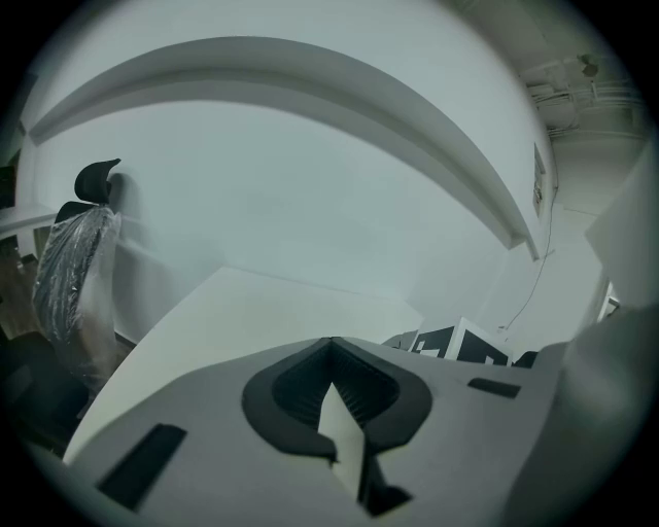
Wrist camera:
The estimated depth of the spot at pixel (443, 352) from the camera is 8.5 centimeters.
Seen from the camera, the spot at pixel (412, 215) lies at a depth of 57.5 centimeters.
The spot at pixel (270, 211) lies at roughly 47.6 centimeters from the camera.
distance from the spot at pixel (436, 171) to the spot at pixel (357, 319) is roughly 68.3 centimeters
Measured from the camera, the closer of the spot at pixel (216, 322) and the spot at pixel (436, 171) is the spot at pixel (216, 322).
